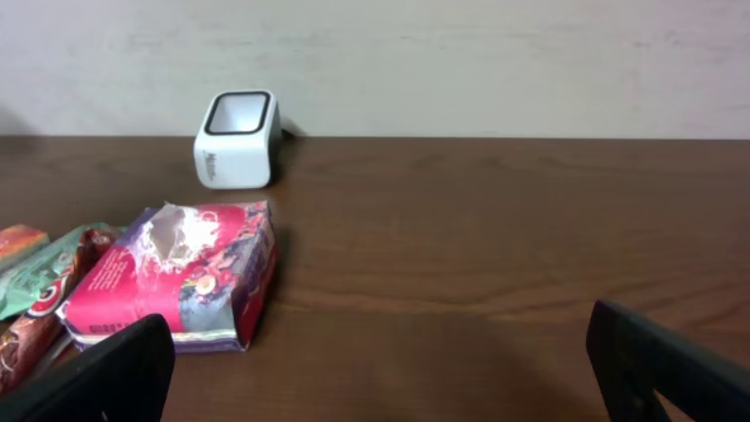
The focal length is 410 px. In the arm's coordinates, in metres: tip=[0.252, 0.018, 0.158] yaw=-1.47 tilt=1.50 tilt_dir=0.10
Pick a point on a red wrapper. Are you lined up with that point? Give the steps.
Red wrapper: at (6, 362)
Spot straight below the gripper: below the picture
Offset right in the picture ≈ -0.243 m
Offset up in the picture ≈ 0.112 m
Picture right, in the arm's axes = (cos(yaw), sin(yaw)) = (cos(-1.47), sin(-1.47)) = (0.101, -0.995)
Picture up, in the arm's axes = (-sin(yaw), cos(yaw)) = (0.995, 0.101)
Move = offset right * picture right + offset up * picture up = -0.243 * (0.101, -0.995) + 0.112 * (0.995, 0.101) = (0.087, 0.253) m
New position = tip + move = (0.252, 0.018) + (0.087, 0.253) = (0.339, 0.271) m
Distance to move = sqrt(0.087^2 + 0.253^2) = 0.268 m
Lined up (within 0.02 m)? 0.268 >= 0.02, so no
